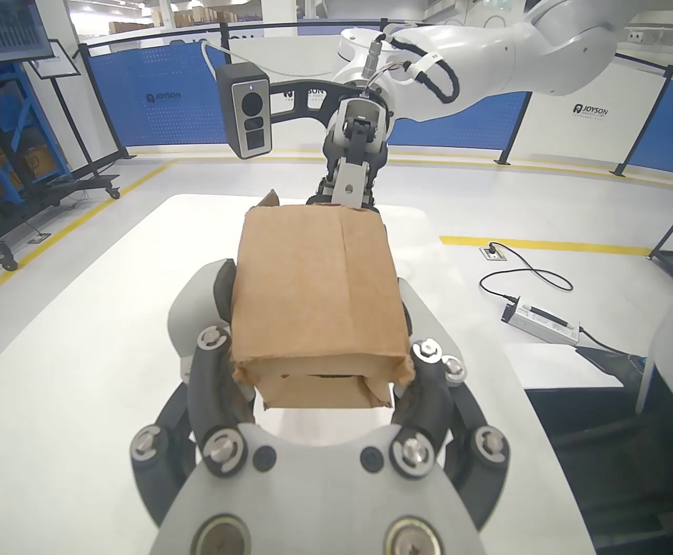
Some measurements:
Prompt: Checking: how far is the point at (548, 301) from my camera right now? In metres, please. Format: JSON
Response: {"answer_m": 1.186}

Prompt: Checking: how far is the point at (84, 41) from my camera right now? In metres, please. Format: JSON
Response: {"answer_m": 2.324}

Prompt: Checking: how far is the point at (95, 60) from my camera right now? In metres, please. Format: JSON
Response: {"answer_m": 2.272}

